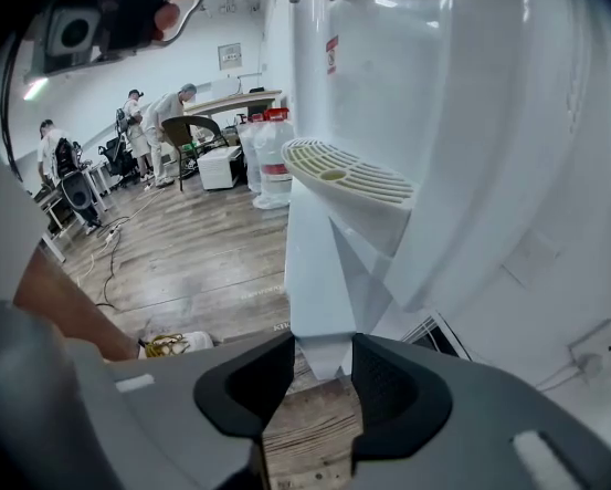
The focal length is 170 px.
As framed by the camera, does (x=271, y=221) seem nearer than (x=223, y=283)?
No

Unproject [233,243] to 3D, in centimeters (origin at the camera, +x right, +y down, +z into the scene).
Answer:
(-33.7, -0.7, 75.8)

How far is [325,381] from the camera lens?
0.328 metres

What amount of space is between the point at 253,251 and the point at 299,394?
1.807ft

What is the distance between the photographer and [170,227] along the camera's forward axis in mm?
947

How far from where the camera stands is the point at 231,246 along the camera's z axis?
2.457ft

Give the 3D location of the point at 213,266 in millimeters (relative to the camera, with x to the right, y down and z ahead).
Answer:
(-389, 85, 664)

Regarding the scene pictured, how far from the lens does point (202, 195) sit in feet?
4.128

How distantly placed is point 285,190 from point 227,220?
37.4 centimetres

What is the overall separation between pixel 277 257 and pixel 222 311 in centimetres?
28.8

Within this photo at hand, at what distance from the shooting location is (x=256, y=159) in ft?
3.243

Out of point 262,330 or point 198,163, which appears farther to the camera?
point 198,163

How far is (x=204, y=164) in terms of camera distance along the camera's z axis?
110.4 cm

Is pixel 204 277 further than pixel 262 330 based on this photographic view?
Yes

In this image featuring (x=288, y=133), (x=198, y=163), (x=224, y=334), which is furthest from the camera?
(x=198, y=163)

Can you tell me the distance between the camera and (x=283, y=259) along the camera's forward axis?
661mm

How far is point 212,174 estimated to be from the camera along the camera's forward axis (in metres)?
1.164

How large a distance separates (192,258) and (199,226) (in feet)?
0.917

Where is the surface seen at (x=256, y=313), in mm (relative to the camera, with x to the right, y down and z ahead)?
(-157, 214, 495)

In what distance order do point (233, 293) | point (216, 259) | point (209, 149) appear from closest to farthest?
point (233, 293), point (216, 259), point (209, 149)

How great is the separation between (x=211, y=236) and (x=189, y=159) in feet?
5.847

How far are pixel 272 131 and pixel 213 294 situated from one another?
79.0 centimetres

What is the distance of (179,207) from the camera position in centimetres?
115.4
